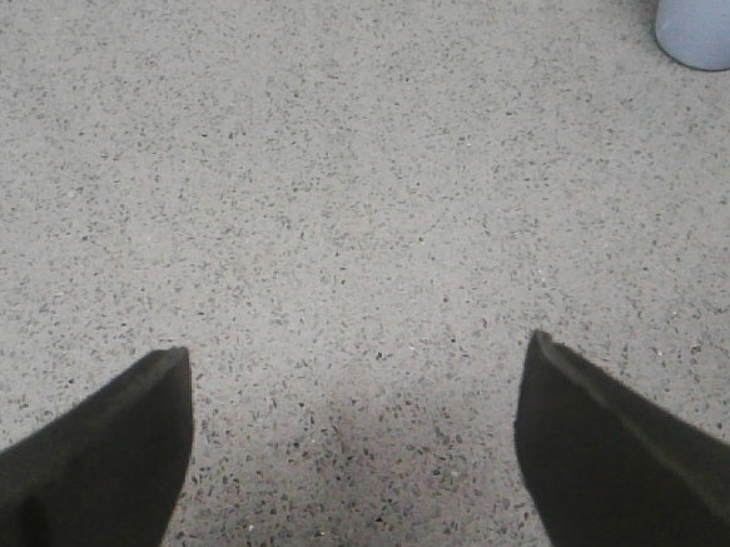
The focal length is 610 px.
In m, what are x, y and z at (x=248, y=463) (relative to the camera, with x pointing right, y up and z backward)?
(-0.047, -0.076, -0.250)

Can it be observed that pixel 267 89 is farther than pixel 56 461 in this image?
Yes

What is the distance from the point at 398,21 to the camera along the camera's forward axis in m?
0.362

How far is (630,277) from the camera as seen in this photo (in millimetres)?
289

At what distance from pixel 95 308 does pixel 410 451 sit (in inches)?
6.02

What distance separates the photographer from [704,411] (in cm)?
26.2

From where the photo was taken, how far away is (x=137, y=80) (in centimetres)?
33.9

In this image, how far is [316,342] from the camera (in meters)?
0.273

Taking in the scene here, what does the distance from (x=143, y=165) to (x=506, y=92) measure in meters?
0.200

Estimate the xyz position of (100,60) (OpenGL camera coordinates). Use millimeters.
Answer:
(-151, 122, -346)

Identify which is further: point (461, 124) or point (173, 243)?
point (461, 124)

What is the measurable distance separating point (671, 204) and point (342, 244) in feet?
0.538

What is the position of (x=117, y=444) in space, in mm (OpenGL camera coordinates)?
(-34, -23, -85)

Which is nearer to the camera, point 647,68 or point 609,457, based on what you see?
point 609,457

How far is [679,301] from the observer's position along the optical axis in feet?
0.933

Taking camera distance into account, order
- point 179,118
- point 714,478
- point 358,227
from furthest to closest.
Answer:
point 179,118
point 358,227
point 714,478

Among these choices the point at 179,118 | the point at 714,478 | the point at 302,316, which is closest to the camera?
the point at 714,478

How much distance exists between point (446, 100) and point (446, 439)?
182 mm

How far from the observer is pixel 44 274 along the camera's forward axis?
0.937 feet

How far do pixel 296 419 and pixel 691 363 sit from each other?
0.171 m

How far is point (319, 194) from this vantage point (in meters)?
0.307

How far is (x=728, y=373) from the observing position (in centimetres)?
26.9

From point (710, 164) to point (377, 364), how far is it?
0.664 ft
